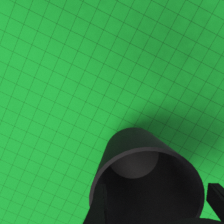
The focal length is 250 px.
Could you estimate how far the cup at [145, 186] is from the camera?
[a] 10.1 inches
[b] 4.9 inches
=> a
